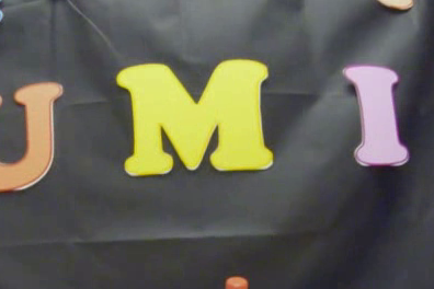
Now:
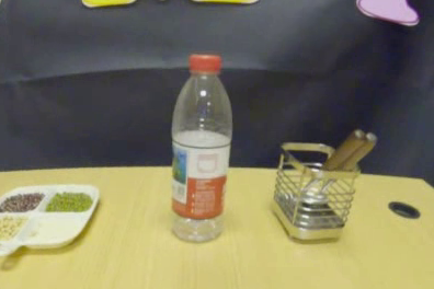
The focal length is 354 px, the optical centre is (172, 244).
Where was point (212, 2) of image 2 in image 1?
[234, 171]
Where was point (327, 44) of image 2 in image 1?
[328, 201]
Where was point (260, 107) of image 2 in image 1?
[273, 265]
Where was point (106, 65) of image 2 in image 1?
[148, 232]
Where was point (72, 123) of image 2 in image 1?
[121, 279]
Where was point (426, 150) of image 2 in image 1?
[414, 274]
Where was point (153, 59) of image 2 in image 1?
[187, 229]
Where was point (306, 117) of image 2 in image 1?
[310, 266]
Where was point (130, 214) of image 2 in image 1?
out of view
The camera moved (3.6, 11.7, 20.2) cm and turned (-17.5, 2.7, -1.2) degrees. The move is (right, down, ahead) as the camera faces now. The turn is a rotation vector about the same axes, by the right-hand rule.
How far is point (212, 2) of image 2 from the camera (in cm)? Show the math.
In image 1: (234, 171)
Lens distortion: too large to triangulate
Estimated depth ≈ 53.6 cm
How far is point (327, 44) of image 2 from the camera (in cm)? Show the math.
In image 1: (328, 201)
Lens distortion: too large to triangulate
Estimated depth ≈ 57.0 cm
